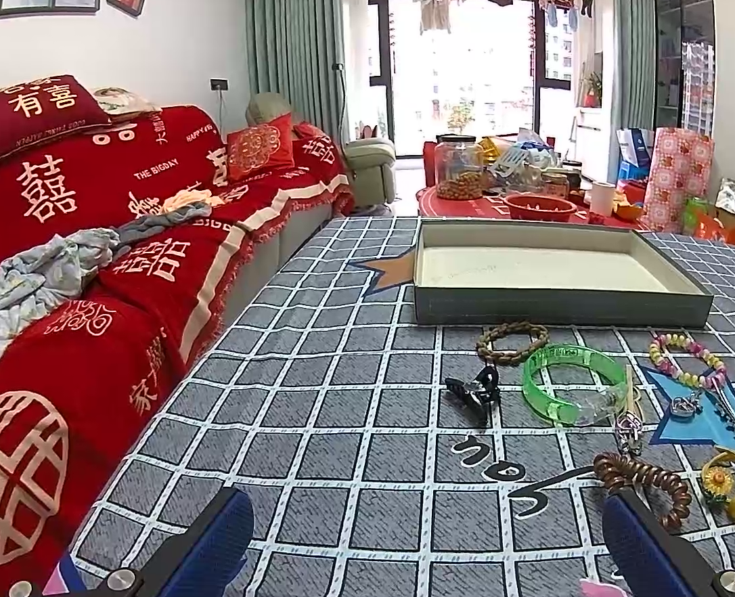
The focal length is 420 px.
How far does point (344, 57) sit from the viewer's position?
317.8cm

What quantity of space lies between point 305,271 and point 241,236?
2.897ft

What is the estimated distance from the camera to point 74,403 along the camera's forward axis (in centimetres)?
60.1

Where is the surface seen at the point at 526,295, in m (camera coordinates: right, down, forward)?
(0.131, -0.005, 0.330)

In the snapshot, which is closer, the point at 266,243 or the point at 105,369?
the point at 105,369

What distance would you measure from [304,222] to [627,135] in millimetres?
2575

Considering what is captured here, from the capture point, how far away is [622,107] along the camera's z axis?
9.231ft

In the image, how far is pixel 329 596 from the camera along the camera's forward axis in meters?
0.148

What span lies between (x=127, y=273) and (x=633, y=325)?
1.065 meters

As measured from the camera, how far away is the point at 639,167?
104.30 inches

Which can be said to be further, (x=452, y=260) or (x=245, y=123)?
(x=245, y=123)

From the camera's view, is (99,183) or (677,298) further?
(99,183)

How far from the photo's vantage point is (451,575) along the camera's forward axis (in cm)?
15.2

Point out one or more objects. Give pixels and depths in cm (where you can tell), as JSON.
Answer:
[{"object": "green bangle", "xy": [570, 382]}, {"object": "braided bracelet", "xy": [513, 342]}, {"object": "pastel bead bracelet", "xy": [689, 359]}, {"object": "red-covered sofa", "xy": [122, 331], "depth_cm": 76.7}, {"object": "empty grey tray", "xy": [557, 308], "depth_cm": 33.1}, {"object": "brown spiral tie", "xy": [648, 476]}]

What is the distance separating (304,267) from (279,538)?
14.48 inches

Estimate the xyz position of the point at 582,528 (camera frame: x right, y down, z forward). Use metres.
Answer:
(0.103, 0.110, 0.160)

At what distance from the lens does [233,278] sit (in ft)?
4.017

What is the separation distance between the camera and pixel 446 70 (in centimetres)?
423.6
